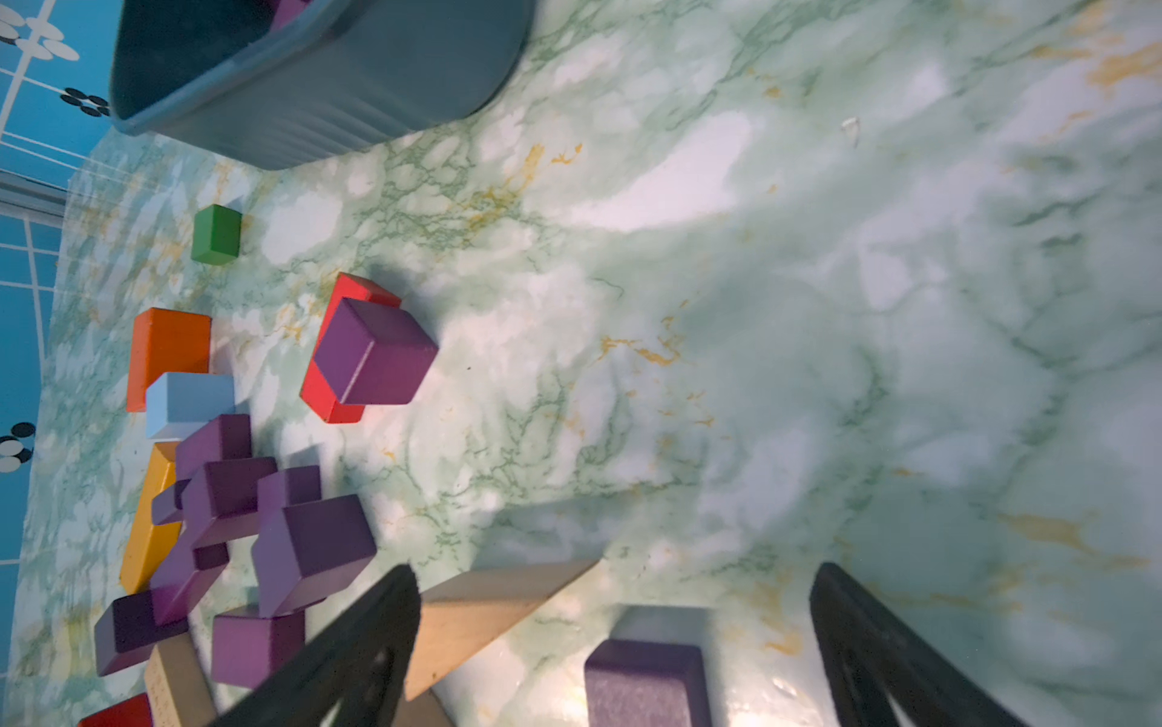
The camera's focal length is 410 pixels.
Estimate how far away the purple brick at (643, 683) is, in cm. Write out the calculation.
Actual size ~ 3.3 cm
Endpoints: (584, 683), (706, 683)
Size in pixels = 706 - 584 = 122 px
Depth = focal length * actual size / size in pixels = 410 * 3.3 / 122 = 11.1 cm
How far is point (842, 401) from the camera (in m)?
0.106
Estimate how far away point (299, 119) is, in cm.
17.8
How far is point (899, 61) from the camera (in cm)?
10.9
